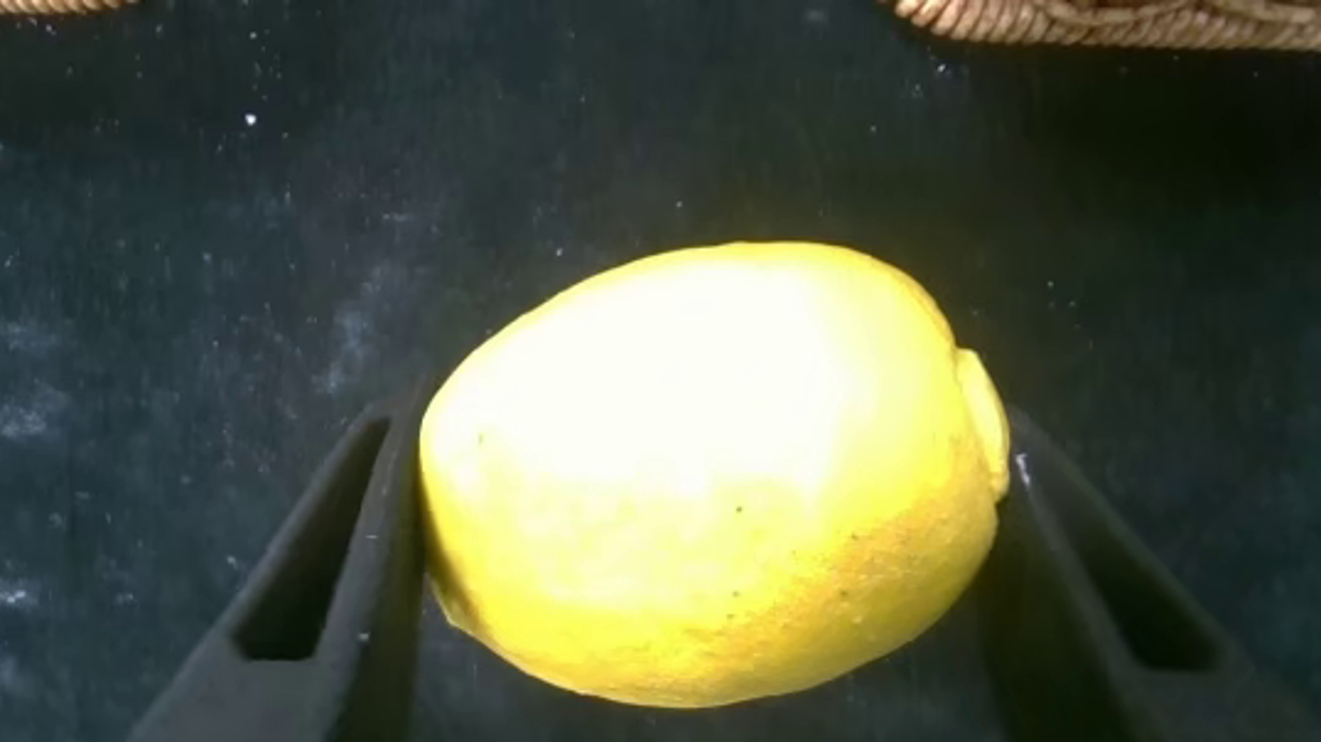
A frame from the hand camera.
will need to grip the lemon at pixel [715, 441], how wide is it
Use centimetres.
Answer: 7 centimeters.
